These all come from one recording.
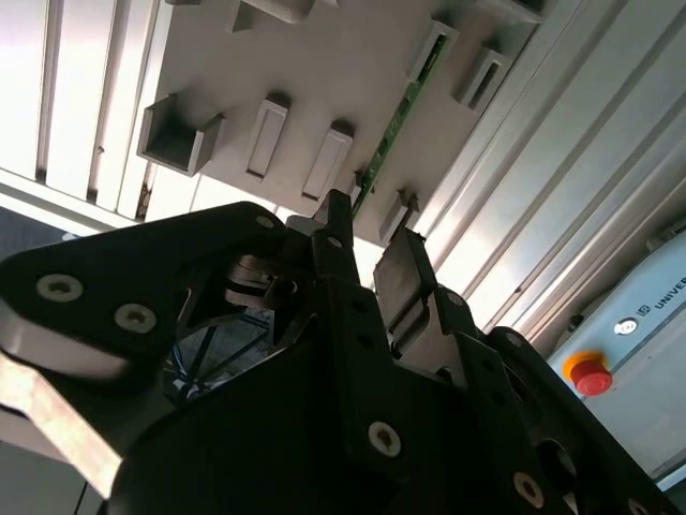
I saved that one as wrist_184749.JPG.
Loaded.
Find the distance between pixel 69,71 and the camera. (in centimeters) 28.9 cm.
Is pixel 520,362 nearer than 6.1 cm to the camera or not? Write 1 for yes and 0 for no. 0
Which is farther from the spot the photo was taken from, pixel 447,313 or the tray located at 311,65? The tray located at 311,65.
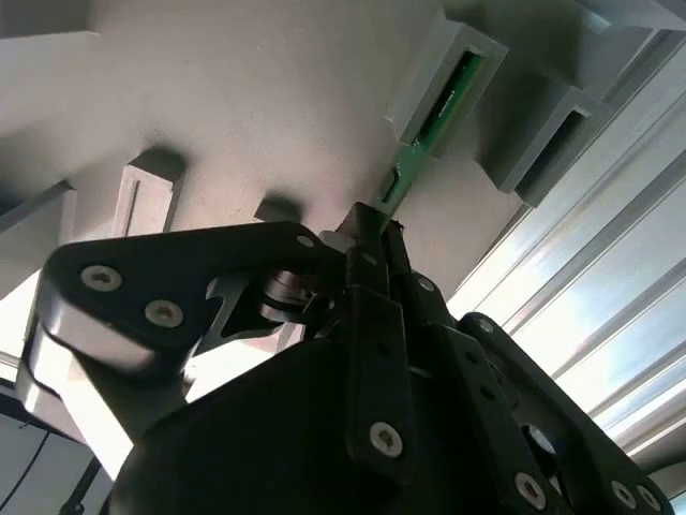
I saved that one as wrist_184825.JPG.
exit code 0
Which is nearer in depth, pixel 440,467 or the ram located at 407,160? Pixel 440,467.
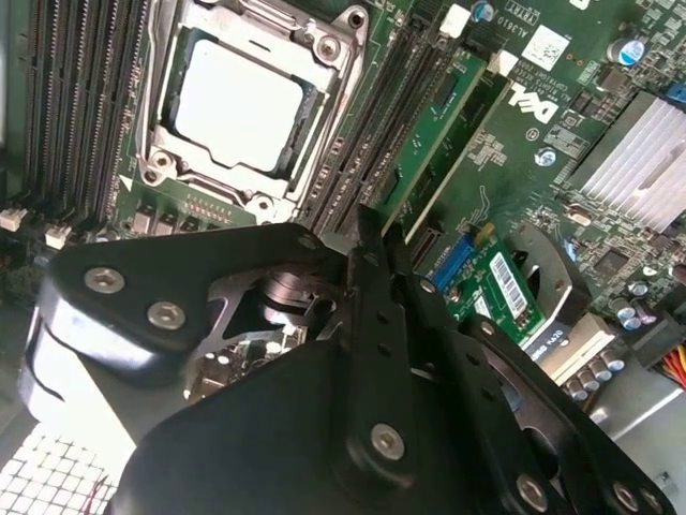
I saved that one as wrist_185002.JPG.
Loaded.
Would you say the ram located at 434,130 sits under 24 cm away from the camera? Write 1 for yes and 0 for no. 1
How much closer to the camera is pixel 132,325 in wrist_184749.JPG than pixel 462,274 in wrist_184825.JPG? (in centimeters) 11.1 cm.
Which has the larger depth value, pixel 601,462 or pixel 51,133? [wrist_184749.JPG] Pixel 51,133.
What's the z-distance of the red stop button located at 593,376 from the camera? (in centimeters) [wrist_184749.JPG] 33.5 cm.
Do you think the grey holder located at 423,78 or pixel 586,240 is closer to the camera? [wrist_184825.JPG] The grey holder located at 423,78.
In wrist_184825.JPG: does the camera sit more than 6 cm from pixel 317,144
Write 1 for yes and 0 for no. 1
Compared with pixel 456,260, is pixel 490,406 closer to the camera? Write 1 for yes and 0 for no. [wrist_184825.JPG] 1
